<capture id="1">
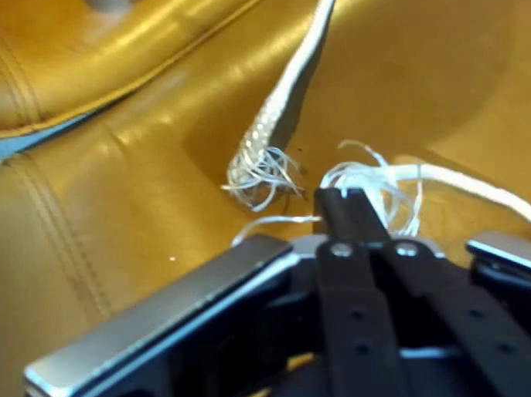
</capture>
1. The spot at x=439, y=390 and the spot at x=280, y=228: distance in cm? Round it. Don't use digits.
Twenty-three centimetres.
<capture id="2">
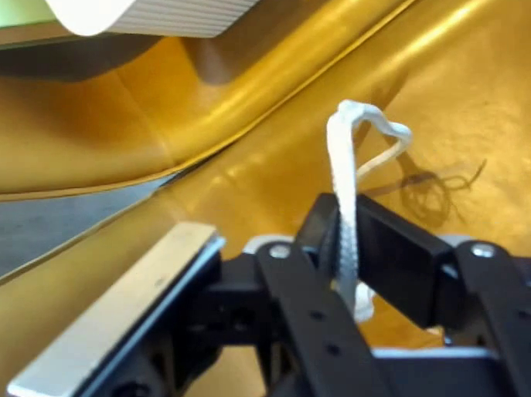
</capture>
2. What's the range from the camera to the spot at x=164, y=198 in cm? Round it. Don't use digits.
Forty-seven centimetres.
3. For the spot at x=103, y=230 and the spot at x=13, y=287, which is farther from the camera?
The spot at x=103, y=230.
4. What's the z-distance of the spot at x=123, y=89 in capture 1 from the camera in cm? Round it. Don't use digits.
Thirty-three centimetres.
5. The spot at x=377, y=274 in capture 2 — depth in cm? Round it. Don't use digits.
Sixteen centimetres.
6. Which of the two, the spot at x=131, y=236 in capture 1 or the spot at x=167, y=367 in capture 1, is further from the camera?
The spot at x=131, y=236 in capture 1.
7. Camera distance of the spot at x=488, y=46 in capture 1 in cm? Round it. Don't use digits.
Twenty-nine centimetres.
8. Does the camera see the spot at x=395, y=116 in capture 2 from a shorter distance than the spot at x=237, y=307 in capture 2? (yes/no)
No.
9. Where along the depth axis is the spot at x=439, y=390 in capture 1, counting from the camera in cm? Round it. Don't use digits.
Nine centimetres.
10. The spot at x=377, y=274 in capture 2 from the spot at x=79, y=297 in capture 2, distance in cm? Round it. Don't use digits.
Twenty-eight centimetres.
